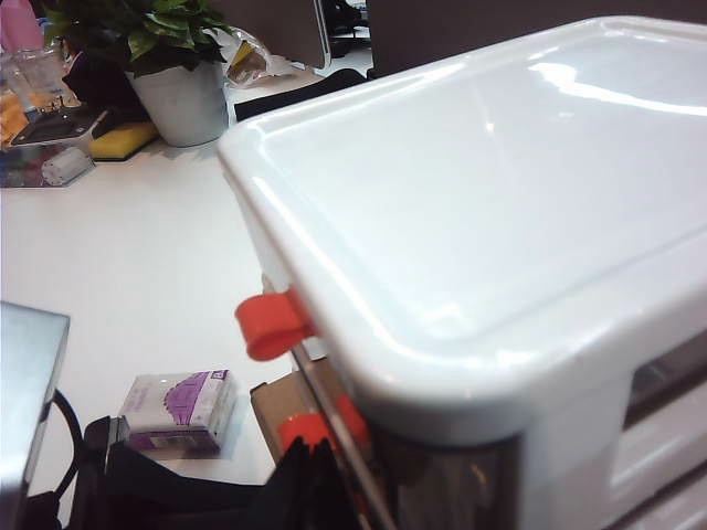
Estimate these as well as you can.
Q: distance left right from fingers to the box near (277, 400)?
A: Probably 4 cm to the left.
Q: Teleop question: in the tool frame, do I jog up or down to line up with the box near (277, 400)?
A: Shift down.
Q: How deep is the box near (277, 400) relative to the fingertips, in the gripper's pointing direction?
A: The box near (277, 400) is 13 cm ahead.
